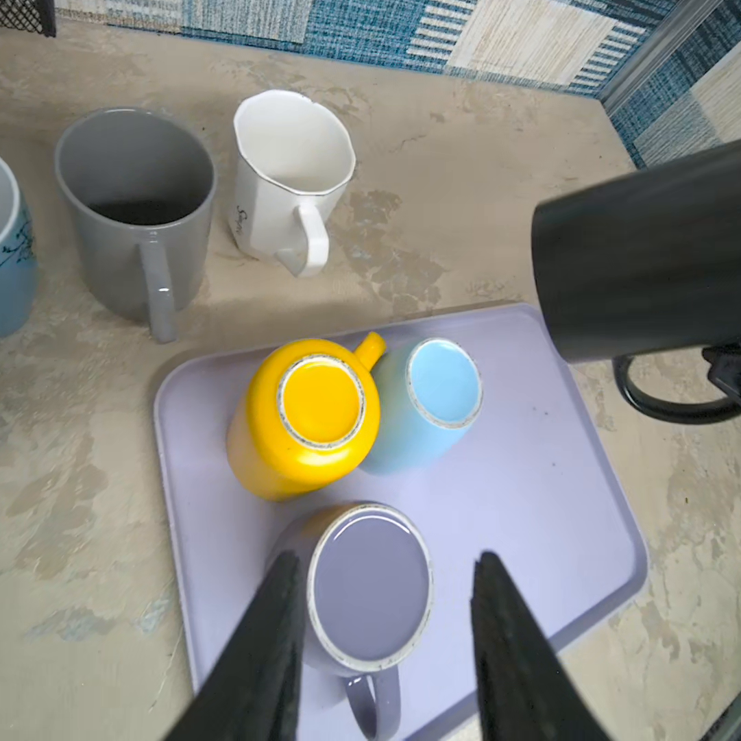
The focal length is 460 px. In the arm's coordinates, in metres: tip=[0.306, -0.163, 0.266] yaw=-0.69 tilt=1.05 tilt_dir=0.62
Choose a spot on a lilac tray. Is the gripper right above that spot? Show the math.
Lilac tray: at (519, 493)
Going straight down, the gripper lands at: (238, 600)
Gap right in the picture ≈ 0.224 m
Gap up in the picture ≈ 0.073 m
Picture right, in the arm's axes = (cos(yaw), sin(yaw)) = (cos(-0.69), sin(-0.69)) = (0.771, -0.637)
Picture up, in the arm's axes = (-sin(yaw), cos(yaw)) = (0.637, 0.771)
Move = gap right × picture right + gap up × picture up = 0.224 × (0.771, -0.637) + 0.073 × (0.637, 0.771) = (0.219, -0.086) m
New position = tip + move = (0.306, -0.163) + (0.219, -0.086) = (0.525, -0.249) m
Distance to move = √(0.219² + (-0.086)²) = 0.235 m
Lined up (within 0.02 m)? 0.235 ≥ 0.02, so no
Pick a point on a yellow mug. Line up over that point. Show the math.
Yellow mug: at (304, 428)
Going straight down, the gripper lands at: (238, 600)
Gap right in the picture ≈ 0.009 m
Gap up in the picture ≈ 0.074 m
Picture right, in the arm's axes = (cos(yaw), sin(yaw)) = (cos(-0.69), sin(-0.69)) = (0.771, -0.637)
Picture up, in the arm's axes = (-sin(yaw), cos(yaw)) = (0.637, 0.771)
Move = gap right × picture right + gap up × picture up = 0.009 × (0.771, -0.637) + 0.074 × (0.637, 0.771) = (0.054, 0.051) m
New position = tip + move = (0.306, -0.163) + (0.054, 0.051) = (0.360, -0.112) m
Distance to move = √(0.054² + 0.051²) = 0.074 m
Lined up already (within 0.02 m)? 0.074 ≥ 0.02, so no
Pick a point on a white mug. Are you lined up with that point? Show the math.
White mug: at (295, 145)
Going straight down, the gripper lands at: (238, 600)
Gap right in the picture ≈ -0.016 m (measured parallel to the ground, though from here the point appears right of the landing spot)
Gap up in the picture ≈ 0.286 m
Picture right, in the arm's axes = (cos(yaw), sin(yaw)) = (cos(-0.69), sin(-0.69)) = (0.771, -0.637)
Picture up, in the arm's axes = (-sin(yaw), cos(yaw)) = (0.637, 0.771)
Move = gap right × picture right + gap up × picture up = -0.016 × (0.771, -0.637) + 0.286 × (0.637, 0.771) = (0.170, 0.231) m
New position = tip + move = (0.306, -0.163) + (0.170, 0.231) = (0.476, 0.068) m
Distance to move = √(0.170² + 0.231²) = 0.287 m
Lined up (within 0.02 m)? 0.287 ≥ 0.02, so no
